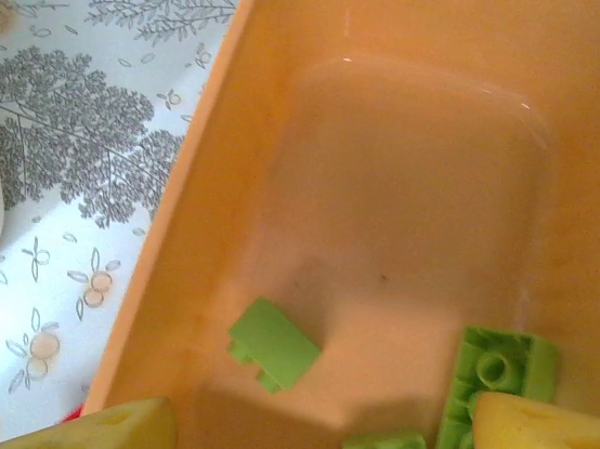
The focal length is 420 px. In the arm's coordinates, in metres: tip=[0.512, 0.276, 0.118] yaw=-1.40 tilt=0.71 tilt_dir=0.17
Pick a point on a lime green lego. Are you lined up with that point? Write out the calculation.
Lime green lego: at (268, 340)
Spot straight below the gripper: (322, 395)
Offset right in the image ≈ -0.020 m
Offset up in the image ≈ 0.022 m
Image right, in the arm's axes = (cos(yaw), sin(yaw)) = (cos(-1.40), sin(-1.40)) = (0.170, -0.985)
Image up, in the arm's axes = (-sin(yaw), cos(yaw)) = (0.985, 0.170)
Move = offset right × image right + offset up × image up = -0.020 × (0.170, -0.985) + 0.022 × (0.985, 0.170) = (0.018, 0.023) m
Target = tip + move = (0.512, 0.276) + (0.018, 0.023) = (0.530, 0.299) m
Distance to move = √(0.018² + 0.023²) = 0.029 m
Lined up (within 0.02 m)? 0.029 ≥ 0.02, so no
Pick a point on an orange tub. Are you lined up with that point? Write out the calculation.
Orange tub: at (407, 169)
Spot straight below the gripper: (322, 395)
Offset right in the image ≈ 0.043 m
Offset up in the image ≈ 0.104 m
Image right, in the arm's axes = (cos(yaw), sin(yaw)) = (cos(-1.40), sin(-1.40)) = (0.170, -0.985)
Image up, in the arm's axes = (-sin(yaw), cos(yaw)) = (0.985, 0.170)
Move = offset right × image right + offset up × image up = 0.043 × (0.170, -0.985) + 0.104 × (0.985, 0.170) = (0.110, -0.025) m
Target = tip + move = (0.512, 0.276) + (0.110, -0.025) = (0.622, 0.251) m
Distance to move = √(0.110² + (-0.025)²) = 0.113 m
Lined up (within 0.02 m)? 0.113 ≥ 0.02, so no
